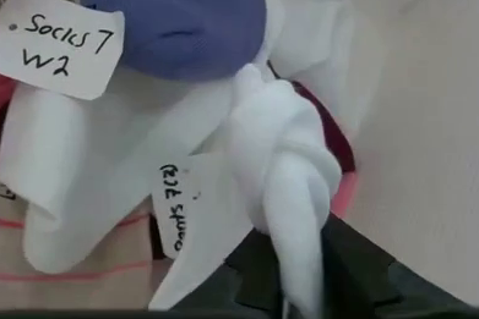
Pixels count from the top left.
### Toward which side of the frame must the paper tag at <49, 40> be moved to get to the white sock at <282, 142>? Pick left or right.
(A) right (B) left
(A)

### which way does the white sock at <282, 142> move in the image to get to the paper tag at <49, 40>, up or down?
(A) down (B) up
(B)

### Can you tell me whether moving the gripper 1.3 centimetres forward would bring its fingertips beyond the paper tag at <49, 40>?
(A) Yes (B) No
(B)

